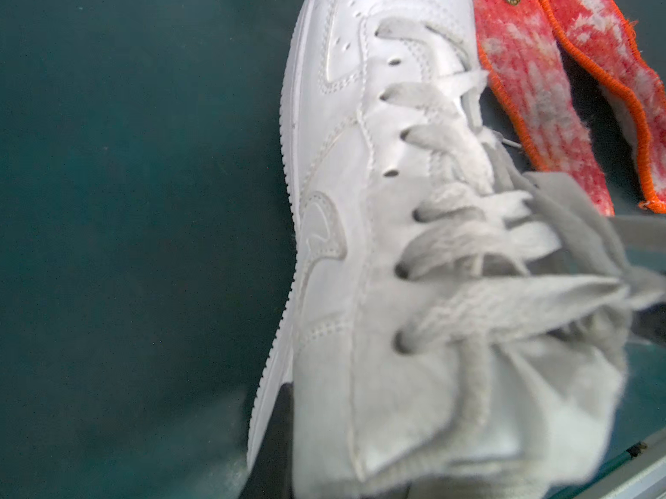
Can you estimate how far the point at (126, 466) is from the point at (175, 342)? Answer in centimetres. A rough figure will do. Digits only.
6

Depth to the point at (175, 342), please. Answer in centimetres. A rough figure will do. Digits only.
15

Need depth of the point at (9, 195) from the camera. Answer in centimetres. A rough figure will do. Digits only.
13

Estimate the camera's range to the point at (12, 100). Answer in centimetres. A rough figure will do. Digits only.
14

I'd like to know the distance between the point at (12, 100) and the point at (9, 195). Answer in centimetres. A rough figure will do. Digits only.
5

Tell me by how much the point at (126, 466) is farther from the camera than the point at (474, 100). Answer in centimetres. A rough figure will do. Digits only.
3

